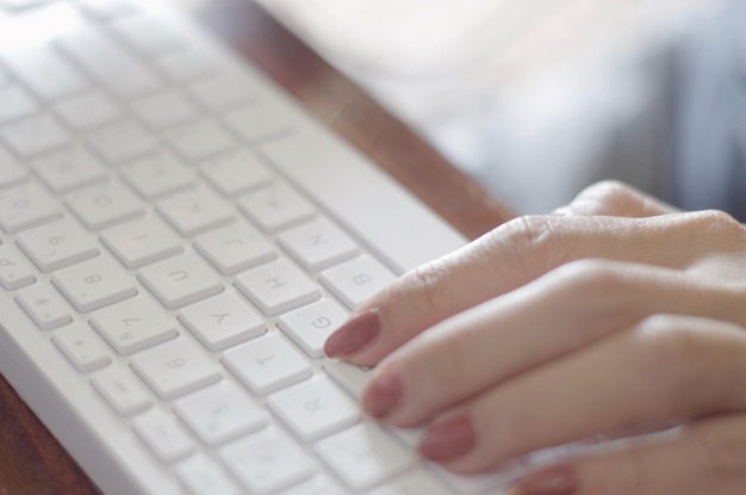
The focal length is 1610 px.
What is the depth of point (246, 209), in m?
0.347
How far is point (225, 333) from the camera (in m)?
0.312
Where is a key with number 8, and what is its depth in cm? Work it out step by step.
Pixel: (94, 284)
Opposite edges: (53, 283), (134, 284)
Span in the image = √((134 - 53)² + (284 - 283)²) = 81 px
Real span ≈ 1.6 cm
Depth = focal length × real span / span in the image = 1610 × 1.6 / 81 = 31.8 cm
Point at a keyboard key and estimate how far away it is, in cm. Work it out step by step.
Pixel: (109, 62)
Opposite edges: (63, 35), (153, 91)
Span in the image = √((153 - 63)² + (91 - 35)²) = 106 px
Real span ≈ 2.5 cm
Depth = focal length × real span / span in the image = 1610 × 2.5 / 106 = 38.0 cm
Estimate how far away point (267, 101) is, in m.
0.382
